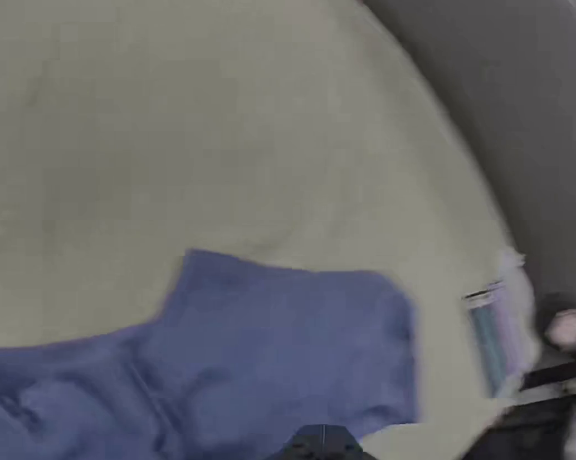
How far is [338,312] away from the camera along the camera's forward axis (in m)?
0.275

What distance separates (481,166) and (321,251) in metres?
0.592

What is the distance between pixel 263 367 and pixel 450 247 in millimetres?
389

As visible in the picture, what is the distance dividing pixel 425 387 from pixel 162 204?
1.071 feet

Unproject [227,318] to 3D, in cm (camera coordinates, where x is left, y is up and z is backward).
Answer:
(4.5, -6.3, -22.2)

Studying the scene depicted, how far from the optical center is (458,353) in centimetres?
36.2

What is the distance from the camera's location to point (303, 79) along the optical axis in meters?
0.457

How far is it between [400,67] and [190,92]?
0.711 m

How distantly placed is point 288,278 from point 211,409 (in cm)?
12.5

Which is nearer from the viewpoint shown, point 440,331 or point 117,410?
point 117,410

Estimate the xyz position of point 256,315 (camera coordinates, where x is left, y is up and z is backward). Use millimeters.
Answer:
(25, -64, -235)

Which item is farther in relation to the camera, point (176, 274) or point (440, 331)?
point (440, 331)

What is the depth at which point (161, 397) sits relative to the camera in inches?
6.74

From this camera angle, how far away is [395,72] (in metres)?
0.745

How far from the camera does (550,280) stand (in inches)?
20.53

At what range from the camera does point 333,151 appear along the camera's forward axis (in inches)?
15.83

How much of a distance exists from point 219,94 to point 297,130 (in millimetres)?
102

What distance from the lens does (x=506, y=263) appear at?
56.9cm

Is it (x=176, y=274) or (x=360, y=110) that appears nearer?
(x=176, y=274)

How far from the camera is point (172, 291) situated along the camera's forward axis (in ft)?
0.694

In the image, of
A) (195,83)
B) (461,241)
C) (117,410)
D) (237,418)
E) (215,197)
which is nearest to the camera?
(117,410)

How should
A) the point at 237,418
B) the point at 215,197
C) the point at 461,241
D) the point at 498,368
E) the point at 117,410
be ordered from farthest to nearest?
the point at 461,241
the point at 498,368
the point at 215,197
the point at 237,418
the point at 117,410

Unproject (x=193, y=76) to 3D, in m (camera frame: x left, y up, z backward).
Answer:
(0.109, 0.178, -0.333)
